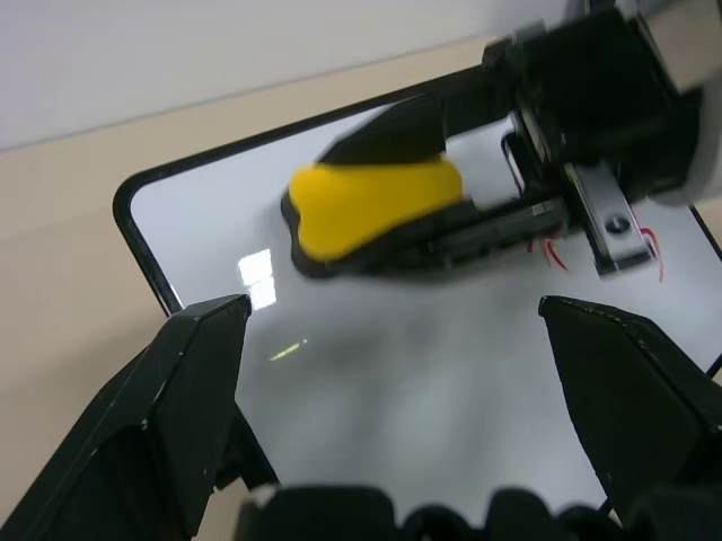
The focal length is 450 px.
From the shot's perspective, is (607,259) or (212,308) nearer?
(212,308)

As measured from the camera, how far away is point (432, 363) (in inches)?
5.70

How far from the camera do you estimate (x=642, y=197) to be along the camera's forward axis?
13.7cm

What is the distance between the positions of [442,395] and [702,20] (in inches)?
4.77

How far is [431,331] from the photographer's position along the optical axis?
0.148 m

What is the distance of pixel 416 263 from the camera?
13.4cm

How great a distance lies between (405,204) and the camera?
0.460ft

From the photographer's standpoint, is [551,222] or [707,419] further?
[551,222]

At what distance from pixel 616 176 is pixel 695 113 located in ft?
0.078

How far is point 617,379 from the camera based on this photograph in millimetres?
76

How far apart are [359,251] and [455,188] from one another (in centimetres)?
4.0

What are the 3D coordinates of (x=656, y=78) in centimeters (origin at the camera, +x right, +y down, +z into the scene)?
(7.8, -5.2, 11.7)

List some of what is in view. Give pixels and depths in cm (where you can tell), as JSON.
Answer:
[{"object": "eraser", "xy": [372, 203], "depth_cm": 13.8}, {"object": "whiteboard", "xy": [372, 371]}]

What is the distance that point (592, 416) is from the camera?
0.274 ft

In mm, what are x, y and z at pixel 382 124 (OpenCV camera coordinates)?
(7, -45, 136)

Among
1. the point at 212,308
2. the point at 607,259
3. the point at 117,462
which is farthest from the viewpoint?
the point at 607,259

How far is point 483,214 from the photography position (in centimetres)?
13.5

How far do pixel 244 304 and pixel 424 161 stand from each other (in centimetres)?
8.0
